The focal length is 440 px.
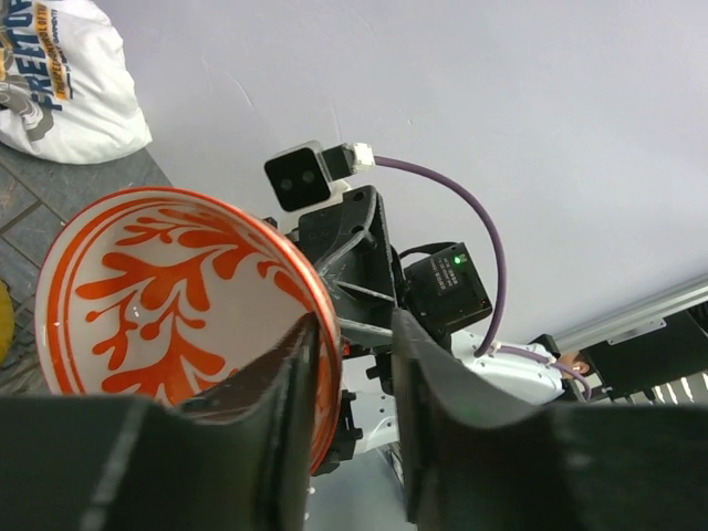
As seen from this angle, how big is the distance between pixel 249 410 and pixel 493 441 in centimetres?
3.9

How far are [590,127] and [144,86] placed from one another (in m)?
0.69

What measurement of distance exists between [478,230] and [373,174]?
0.20m

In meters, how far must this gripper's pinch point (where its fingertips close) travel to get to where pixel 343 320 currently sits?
0.06

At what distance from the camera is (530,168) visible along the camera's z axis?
69.5 centimetres

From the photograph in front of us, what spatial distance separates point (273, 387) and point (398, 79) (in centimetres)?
64.9

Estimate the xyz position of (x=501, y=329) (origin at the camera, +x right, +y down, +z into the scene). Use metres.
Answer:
(0.267, 0.117, 0.819)

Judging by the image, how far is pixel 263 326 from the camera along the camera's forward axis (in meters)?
0.18

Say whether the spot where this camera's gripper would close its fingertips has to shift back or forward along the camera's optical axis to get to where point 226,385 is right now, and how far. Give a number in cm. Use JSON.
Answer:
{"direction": "back", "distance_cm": 6.4}

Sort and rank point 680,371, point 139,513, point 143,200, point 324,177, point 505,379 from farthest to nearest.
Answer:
point 680,371 → point 505,379 → point 324,177 → point 143,200 → point 139,513

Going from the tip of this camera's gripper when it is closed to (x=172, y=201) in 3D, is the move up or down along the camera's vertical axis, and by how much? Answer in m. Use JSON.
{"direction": "up", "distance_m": 0.041}

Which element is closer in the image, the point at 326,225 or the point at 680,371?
the point at 326,225

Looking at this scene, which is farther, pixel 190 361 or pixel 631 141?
pixel 631 141

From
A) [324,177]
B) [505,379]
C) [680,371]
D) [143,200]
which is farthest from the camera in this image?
[680,371]

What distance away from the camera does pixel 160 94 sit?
0.67 m

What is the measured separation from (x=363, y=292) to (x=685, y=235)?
74.7cm

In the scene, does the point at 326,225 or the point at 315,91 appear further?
the point at 315,91

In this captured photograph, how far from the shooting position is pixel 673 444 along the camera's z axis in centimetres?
3.2

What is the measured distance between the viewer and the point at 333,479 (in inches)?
27.99

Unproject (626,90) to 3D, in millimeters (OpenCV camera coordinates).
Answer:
(398, -265, 641)

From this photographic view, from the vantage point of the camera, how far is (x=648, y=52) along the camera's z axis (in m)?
0.62

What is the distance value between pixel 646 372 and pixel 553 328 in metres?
0.24

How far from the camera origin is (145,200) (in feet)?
0.49

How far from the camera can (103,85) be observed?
47.9 cm

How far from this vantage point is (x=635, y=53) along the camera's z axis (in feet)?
2.04

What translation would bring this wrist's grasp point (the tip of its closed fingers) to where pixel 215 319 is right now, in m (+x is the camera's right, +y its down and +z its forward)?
(-0.061, 0.004, 0.036)

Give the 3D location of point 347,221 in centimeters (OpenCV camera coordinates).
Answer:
(-0.7, -2.7, 25.8)
